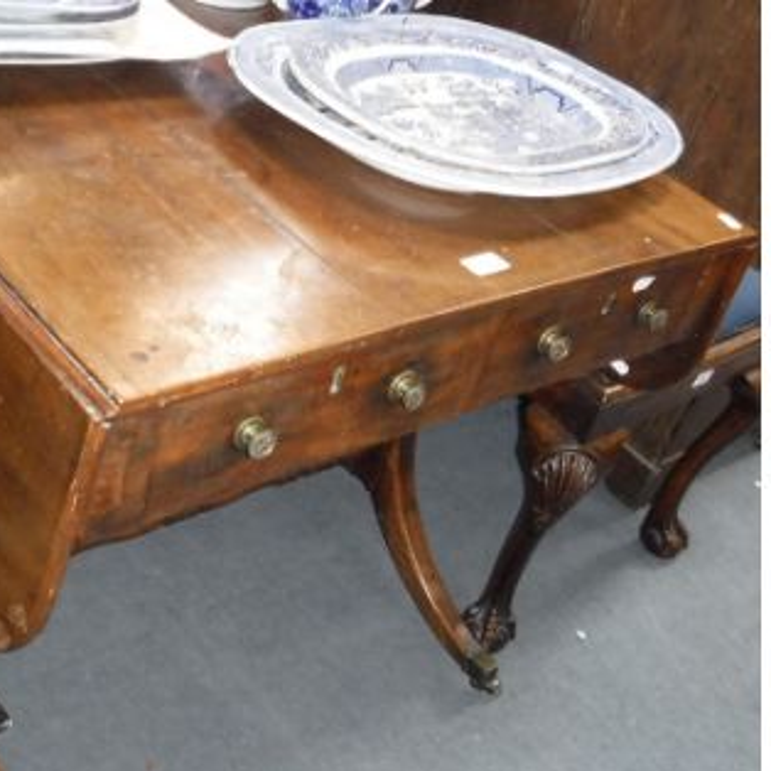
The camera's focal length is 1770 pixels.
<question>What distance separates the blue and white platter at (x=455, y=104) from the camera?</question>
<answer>205.6 centimetres</answer>
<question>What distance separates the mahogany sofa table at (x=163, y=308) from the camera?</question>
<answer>167.3 centimetres</answer>
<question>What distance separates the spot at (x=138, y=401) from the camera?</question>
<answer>157.7 centimetres</answer>
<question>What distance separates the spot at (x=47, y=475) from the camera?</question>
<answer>163.9 centimetres</answer>
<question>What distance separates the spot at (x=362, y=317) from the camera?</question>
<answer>173.9 centimetres</answer>
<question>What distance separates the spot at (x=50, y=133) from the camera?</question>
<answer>184.8 centimetres</answer>
